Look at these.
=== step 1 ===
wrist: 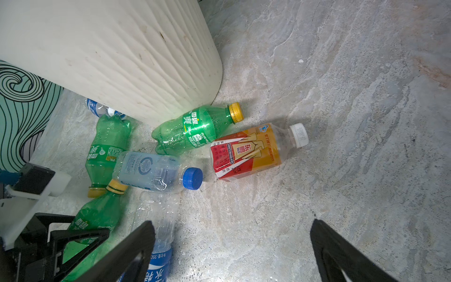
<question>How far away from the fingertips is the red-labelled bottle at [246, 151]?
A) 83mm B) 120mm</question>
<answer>B</answer>
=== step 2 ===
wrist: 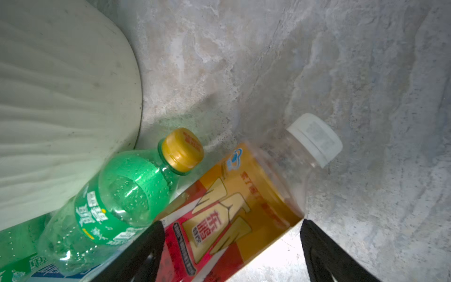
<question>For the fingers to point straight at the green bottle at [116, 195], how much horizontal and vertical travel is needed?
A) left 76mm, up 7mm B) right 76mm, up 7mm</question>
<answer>A</answer>
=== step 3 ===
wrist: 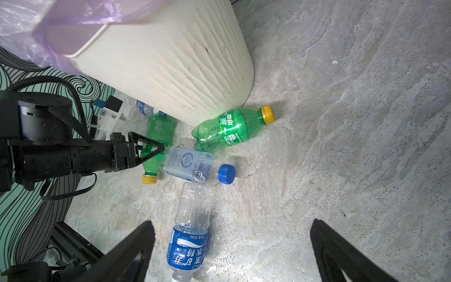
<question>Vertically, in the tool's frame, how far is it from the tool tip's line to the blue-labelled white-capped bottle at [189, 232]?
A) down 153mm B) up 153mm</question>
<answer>A</answer>
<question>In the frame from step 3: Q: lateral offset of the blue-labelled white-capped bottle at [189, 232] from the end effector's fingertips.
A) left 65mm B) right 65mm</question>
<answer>A</answer>
